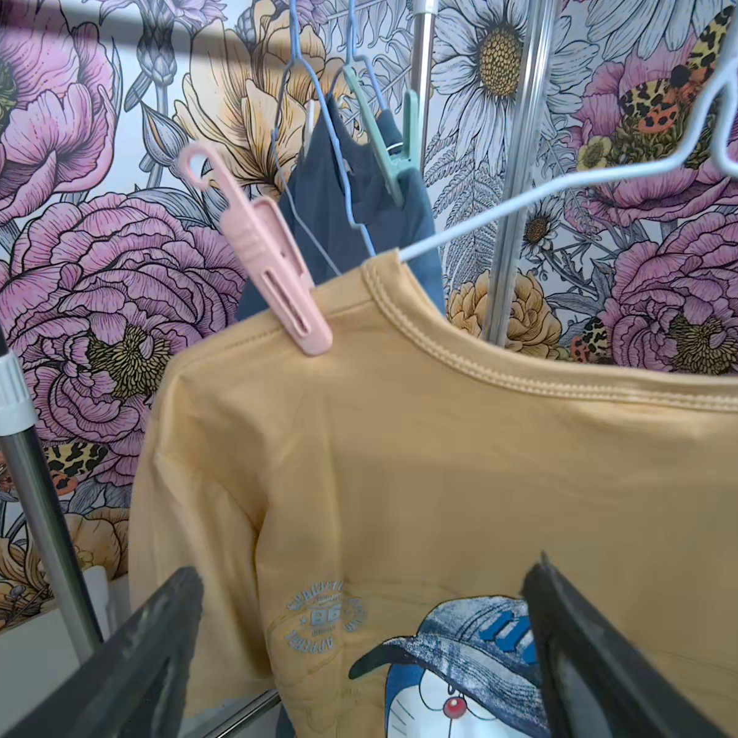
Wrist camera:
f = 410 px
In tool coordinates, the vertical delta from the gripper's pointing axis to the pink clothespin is 1.9 centimeters up.
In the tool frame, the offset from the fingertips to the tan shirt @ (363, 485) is 0.3 centimeters to the left, 7.2 centimeters down and 11.0 centimeters forward.
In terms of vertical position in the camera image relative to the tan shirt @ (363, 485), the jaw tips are further down.
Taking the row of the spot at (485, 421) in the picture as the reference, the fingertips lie below it.
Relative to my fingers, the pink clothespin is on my left.
